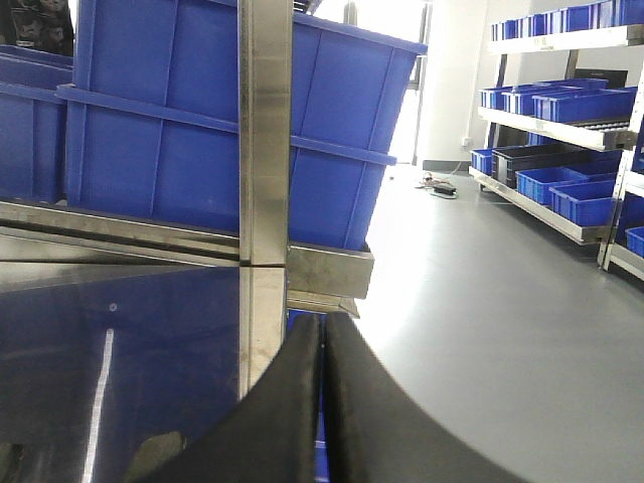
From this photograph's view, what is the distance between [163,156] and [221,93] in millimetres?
124

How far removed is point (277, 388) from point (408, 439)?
2.4 centimetres

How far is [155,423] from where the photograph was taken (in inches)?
14.60

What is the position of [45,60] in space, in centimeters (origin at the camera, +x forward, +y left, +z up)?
(102.6, 56.5, 34.0)

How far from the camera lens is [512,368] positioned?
2.056 metres

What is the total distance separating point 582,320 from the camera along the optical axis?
97.35 inches

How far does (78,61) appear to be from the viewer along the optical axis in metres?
0.662

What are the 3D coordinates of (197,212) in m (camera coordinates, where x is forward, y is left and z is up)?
(0.745, 0.185, 0.020)

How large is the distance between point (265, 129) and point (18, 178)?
0.411 meters

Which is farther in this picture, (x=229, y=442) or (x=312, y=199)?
(x=312, y=199)

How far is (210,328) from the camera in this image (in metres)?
0.508

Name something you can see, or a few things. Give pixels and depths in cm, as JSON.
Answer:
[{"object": "steel upright post", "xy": [263, 131], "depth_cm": 62.3}, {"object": "blue plastic bins", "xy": [161, 131], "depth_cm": 70.1}]

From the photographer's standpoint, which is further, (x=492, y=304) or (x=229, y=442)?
(x=492, y=304)

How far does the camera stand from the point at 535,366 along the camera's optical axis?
2.076 meters

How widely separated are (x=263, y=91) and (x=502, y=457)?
147.6 centimetres

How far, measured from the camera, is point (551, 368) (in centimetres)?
207.1

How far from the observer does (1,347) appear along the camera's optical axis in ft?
1.479

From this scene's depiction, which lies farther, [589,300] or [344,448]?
[589,300]
